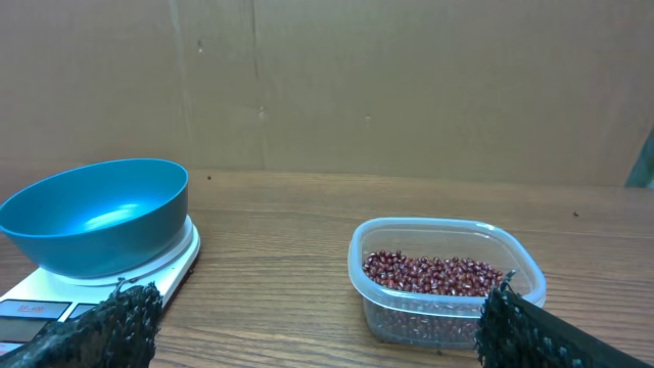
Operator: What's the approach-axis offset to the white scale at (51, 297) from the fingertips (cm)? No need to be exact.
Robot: Approximately 16 cm
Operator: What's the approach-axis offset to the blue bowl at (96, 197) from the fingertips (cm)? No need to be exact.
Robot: Approximately 28 cm
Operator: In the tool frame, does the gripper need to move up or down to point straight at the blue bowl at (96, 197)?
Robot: Down
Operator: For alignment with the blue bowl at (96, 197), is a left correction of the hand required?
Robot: Yes
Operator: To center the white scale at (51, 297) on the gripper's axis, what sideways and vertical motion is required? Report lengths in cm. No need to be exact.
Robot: 26 cm to the left, 16 cm down
